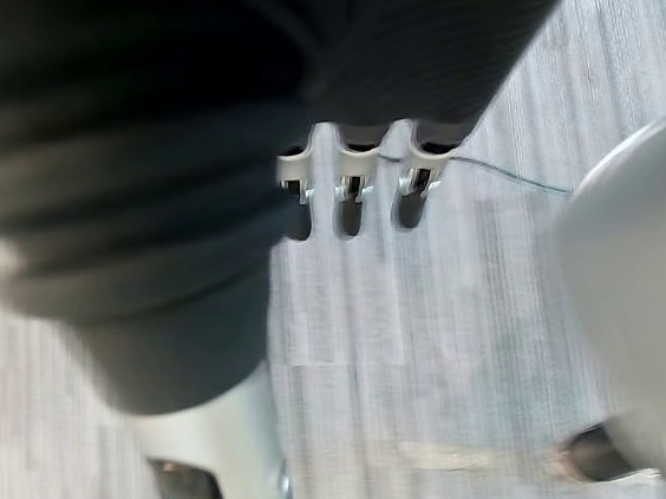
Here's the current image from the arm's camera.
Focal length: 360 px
So is the spot at (x=197, y=483) further from the camera than 10 centimetres, would you say?
Answer:
No
How much larger is the depth of the spot at (x=412, y=472) than that of the spot at (x=268, y=122)? Round it.
Answer:
52 centimetres more distance.
depth from camera for the spot at (x=254, y=316)
Round it.
Answer:
About 7 centimetres from the camera.
depth from camera for the spot at (x=445, y=143)
Round it.
Answer:
12 centimetres.
How far back from the lens is the spot at (x=247, y=473)? Round it.
Answer:
The camera is 7 centimetres from the spot at (x=247, y=473).
